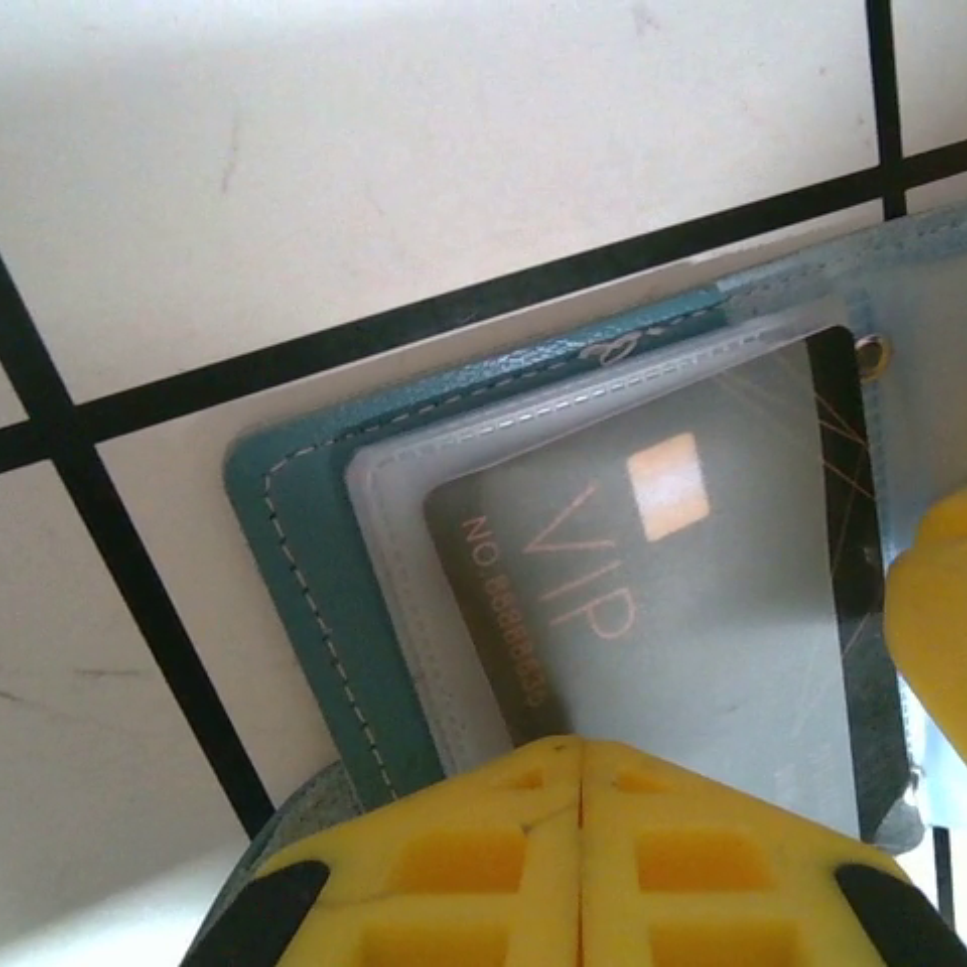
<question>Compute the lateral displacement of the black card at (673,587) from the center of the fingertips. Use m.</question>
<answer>right by 0.01</answer>
